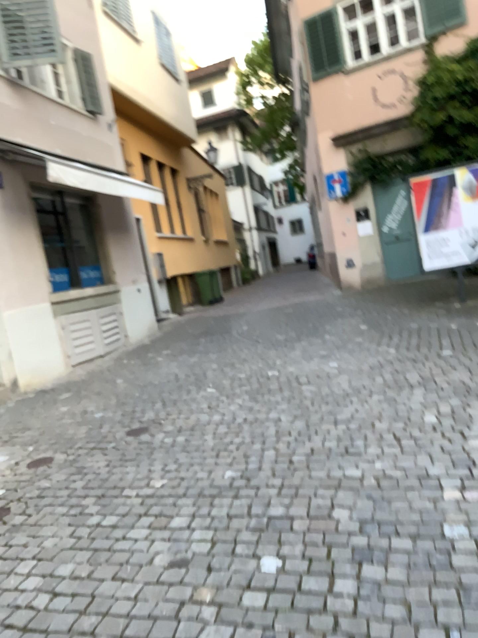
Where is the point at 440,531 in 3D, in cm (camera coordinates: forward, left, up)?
(241, -91, -98)

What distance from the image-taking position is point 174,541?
2.58 meters

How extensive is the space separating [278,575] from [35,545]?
1.32 metres

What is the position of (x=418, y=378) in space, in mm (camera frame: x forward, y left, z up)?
(4562, -1533, -567)

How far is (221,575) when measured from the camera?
2.25 metres

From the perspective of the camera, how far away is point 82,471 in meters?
3.64

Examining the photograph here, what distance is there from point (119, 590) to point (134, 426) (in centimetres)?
224

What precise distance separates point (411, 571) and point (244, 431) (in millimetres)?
1960

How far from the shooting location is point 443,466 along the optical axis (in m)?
3.00

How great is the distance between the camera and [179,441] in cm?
395

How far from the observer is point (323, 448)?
11.3ft

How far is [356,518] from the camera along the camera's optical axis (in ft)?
8.44

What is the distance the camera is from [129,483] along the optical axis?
3.32m

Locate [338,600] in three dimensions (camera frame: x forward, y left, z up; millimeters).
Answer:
(2020, -379, -1084)

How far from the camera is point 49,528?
2896 mm
